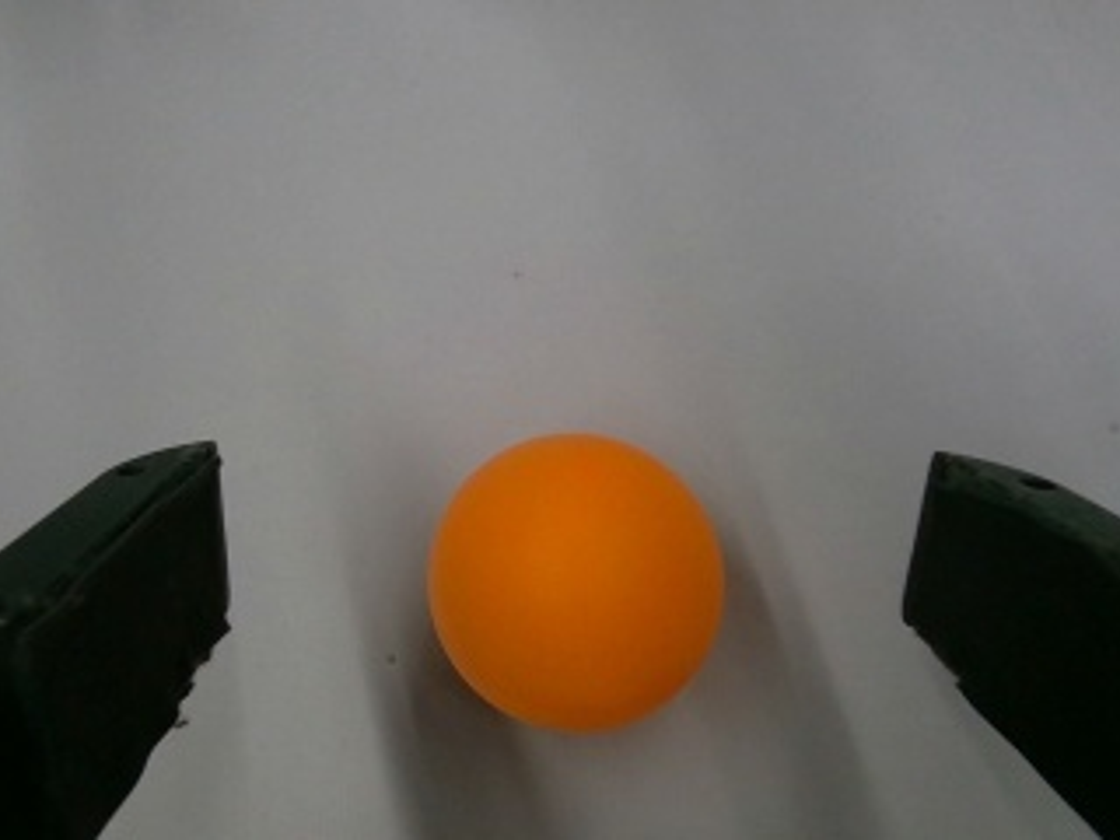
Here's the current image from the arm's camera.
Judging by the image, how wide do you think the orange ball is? Probably around 3.9 cm.
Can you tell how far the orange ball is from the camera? I'd estimate 8.9 cm.
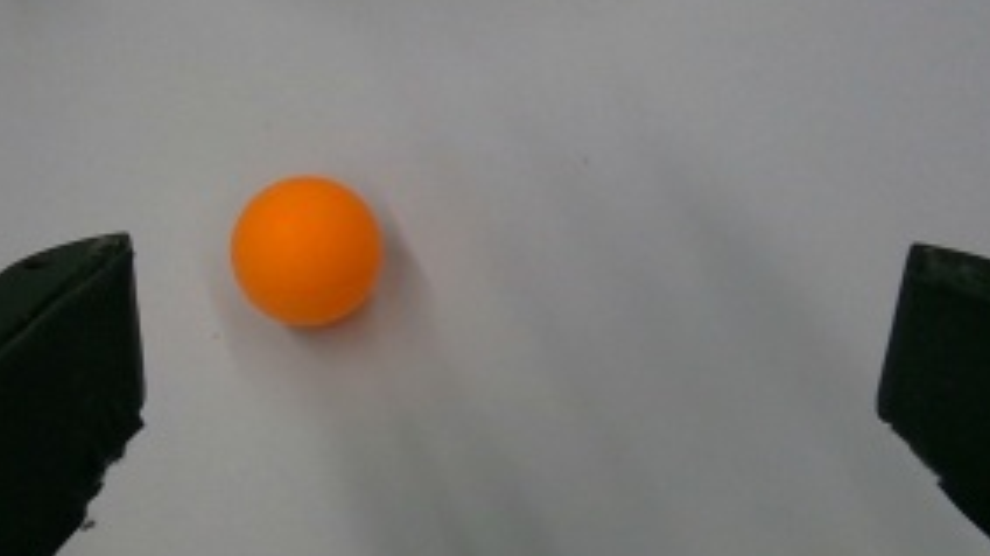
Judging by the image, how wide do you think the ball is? Probably around 3.8 cm.
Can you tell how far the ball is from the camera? I'd estimate 18.8 cm.
